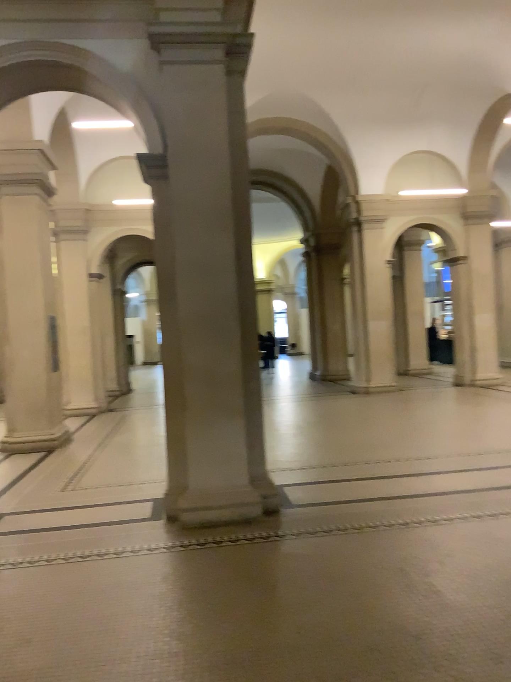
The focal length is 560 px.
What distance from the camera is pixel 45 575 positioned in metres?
3.83

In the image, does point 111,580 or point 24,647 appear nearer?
point 24,647

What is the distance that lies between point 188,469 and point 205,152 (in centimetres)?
273

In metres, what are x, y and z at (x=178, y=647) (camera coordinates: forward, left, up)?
(2.89, 0.39, -1.61)

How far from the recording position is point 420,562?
369 cm

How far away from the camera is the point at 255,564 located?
12.5ft

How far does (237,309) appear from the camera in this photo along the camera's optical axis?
4840 mm

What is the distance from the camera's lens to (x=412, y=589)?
3330 millimetres

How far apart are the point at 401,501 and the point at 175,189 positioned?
3.31 meters

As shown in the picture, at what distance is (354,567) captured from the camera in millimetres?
3670

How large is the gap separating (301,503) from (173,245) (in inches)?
98.8

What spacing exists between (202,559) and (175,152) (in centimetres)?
330

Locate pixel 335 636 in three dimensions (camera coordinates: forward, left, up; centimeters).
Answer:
(289, -41, -155)

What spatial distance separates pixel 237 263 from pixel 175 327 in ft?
2.50

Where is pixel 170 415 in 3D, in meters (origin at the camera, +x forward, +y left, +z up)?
(4.93, 0.73, -0.72)

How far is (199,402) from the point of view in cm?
488

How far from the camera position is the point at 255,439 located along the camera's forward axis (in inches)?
194

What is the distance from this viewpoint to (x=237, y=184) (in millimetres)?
4863

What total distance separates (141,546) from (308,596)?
1513mm
